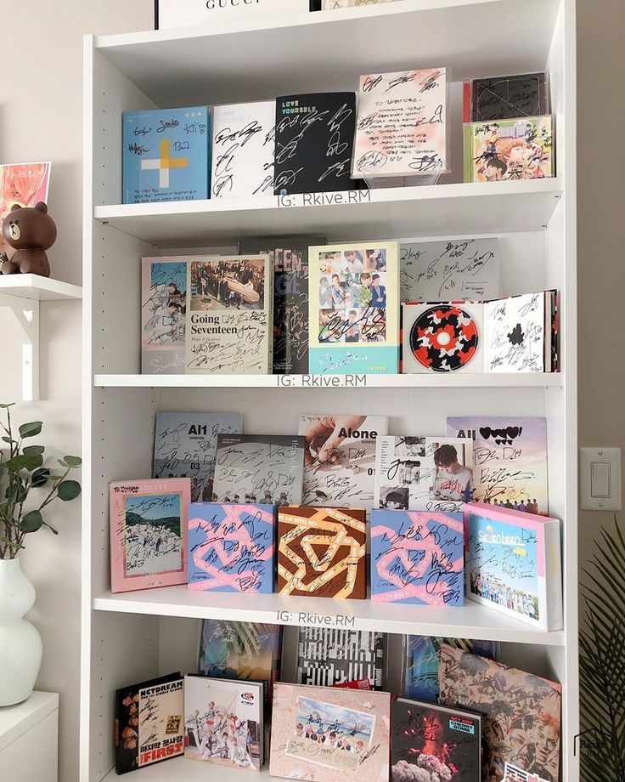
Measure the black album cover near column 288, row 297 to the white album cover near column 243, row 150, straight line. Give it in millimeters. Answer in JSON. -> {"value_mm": 267}
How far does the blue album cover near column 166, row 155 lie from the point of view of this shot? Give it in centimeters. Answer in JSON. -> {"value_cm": 173.9}
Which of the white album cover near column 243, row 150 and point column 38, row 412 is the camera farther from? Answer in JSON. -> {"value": "point column 38, row 412"}
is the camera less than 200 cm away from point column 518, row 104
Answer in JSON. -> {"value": true}
